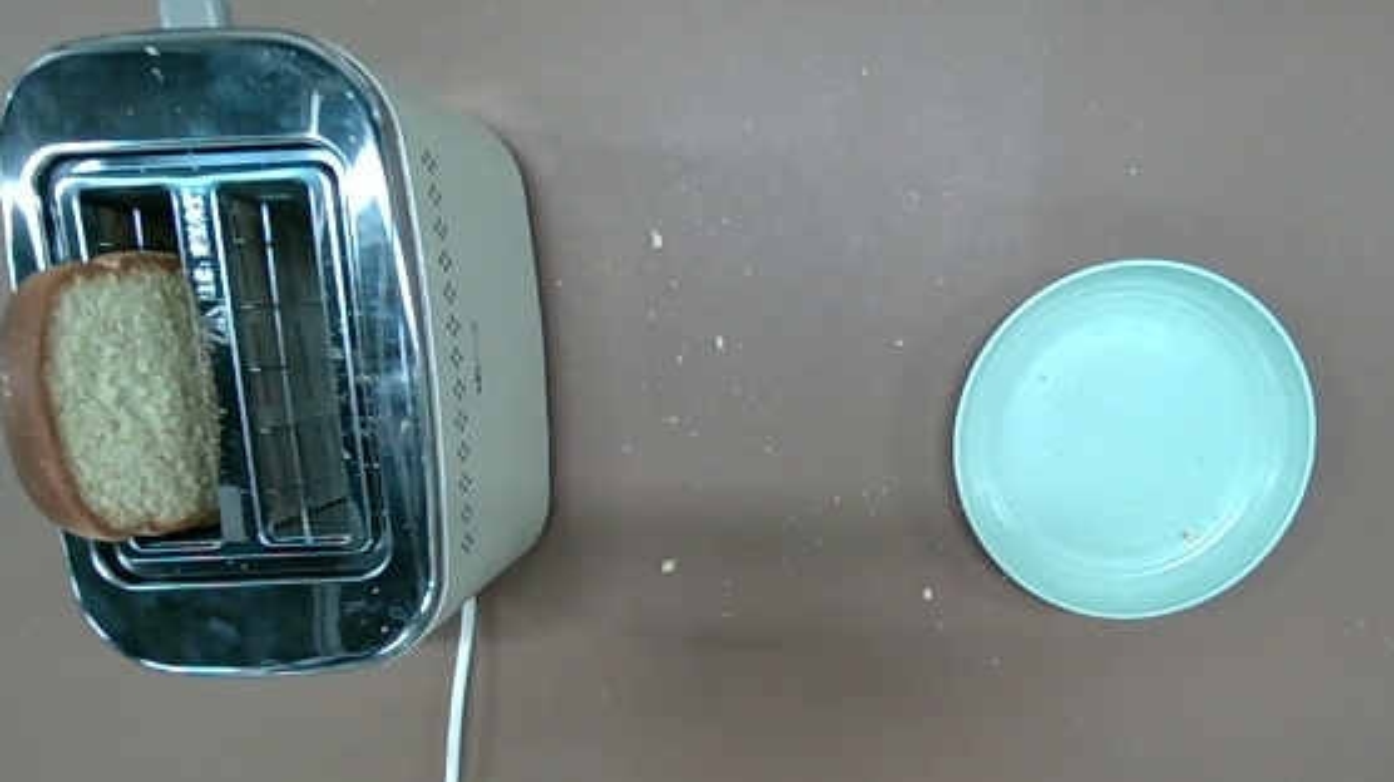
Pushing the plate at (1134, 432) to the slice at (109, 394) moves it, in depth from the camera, closer
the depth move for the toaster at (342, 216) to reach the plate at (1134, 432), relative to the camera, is farther
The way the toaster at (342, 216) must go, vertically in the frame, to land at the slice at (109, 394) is down.
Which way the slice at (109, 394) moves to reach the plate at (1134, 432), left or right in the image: right.
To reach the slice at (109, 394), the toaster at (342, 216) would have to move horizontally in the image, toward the left.
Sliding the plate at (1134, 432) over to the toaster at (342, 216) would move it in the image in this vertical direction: up.
